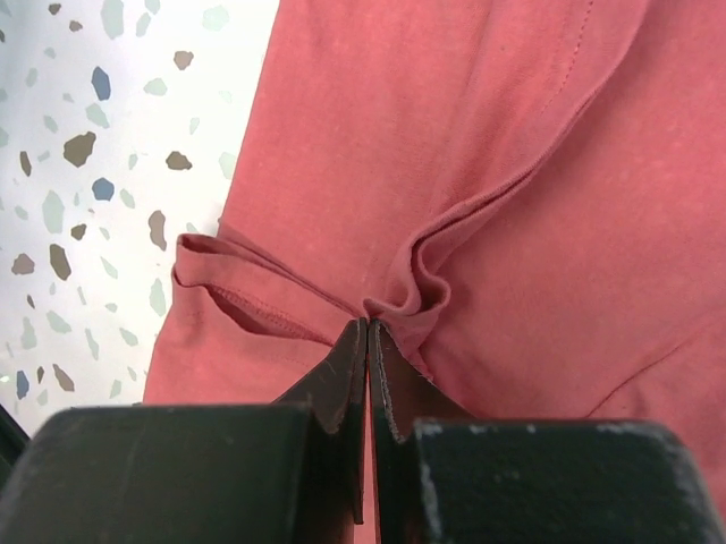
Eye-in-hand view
### I need to know: is pixel (58, 144) nearer the camera than pixel (356, 300) is? (Y/N)
N

### Say how far pixel (423, 58) is from pixel (356, 300). Report lengths in inches. No need to be exact. Number only.
4

### What distance is pixel (220, 393) from the camera at? Report lengths in inches. No need to be exact. Number only.
8

